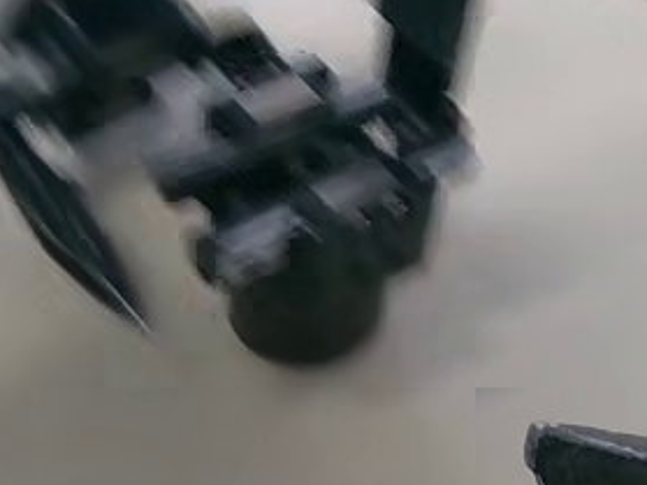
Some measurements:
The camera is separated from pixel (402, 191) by 222 mm.
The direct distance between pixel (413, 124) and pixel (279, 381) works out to 79 mm.
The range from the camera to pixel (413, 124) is 229 mm.
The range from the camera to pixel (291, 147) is 226 mm.
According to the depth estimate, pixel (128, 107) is 248 mm from the camera.
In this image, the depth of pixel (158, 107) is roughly 250 mm.
